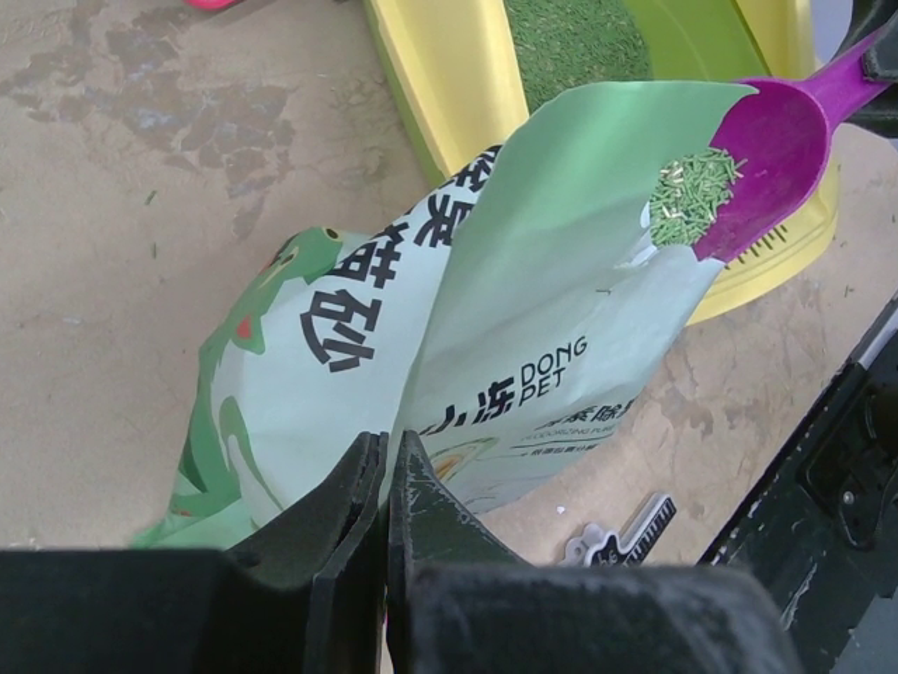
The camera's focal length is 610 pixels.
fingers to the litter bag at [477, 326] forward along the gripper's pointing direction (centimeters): 3.1
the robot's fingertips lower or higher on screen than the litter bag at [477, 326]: lower
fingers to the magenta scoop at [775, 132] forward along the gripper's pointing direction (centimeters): 14.4
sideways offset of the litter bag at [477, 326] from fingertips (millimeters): 22 to the right
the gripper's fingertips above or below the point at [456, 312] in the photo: below
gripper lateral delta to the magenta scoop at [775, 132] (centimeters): 15.1 to the right
